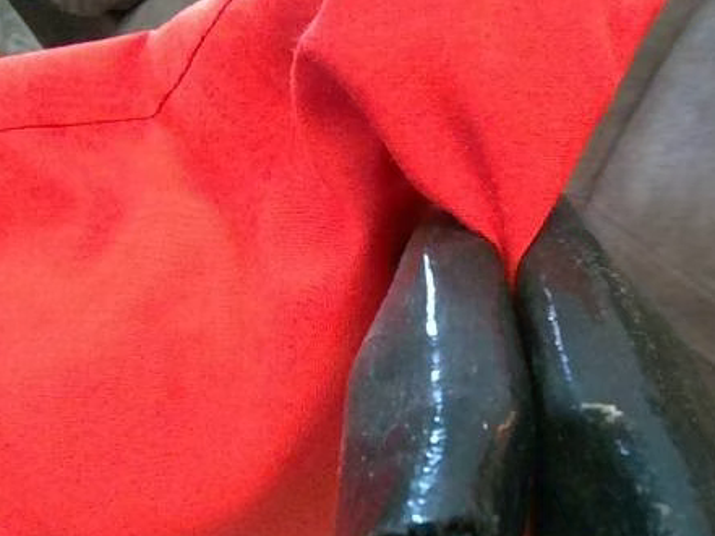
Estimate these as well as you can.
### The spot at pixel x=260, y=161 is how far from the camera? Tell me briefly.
The spot at pixel x=260, y=161 sits 106 mm from the camera.

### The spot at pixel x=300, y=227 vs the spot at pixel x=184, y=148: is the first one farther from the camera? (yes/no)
no

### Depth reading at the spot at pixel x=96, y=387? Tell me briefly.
From the lens, the spot at pixel x=96, y=387 is about 103 mm away.

